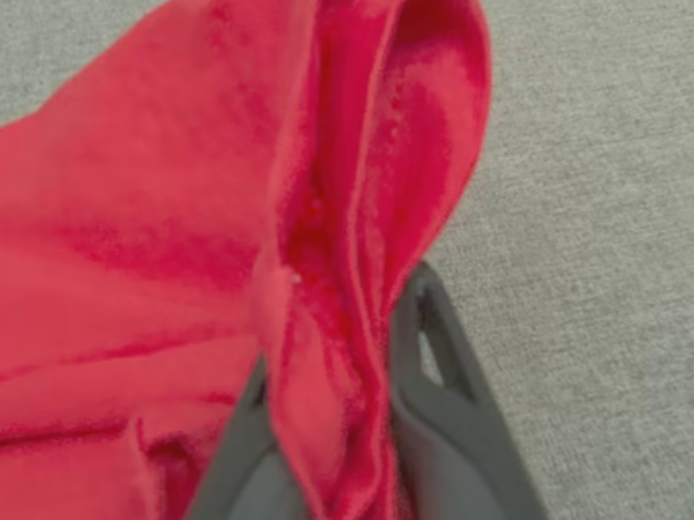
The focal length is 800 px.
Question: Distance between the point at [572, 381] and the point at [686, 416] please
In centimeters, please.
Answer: Estimated: 2.4 centimeters.

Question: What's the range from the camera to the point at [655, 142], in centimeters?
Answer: Somewhere near 22.2 centimeters.

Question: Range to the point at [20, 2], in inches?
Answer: About 10.9 inches from the camera.

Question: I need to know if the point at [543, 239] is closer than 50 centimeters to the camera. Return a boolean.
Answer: True

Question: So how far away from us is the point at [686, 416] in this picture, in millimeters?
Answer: The camera is 173 millimeters from the point at [686, 416].

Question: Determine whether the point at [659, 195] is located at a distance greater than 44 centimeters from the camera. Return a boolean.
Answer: False

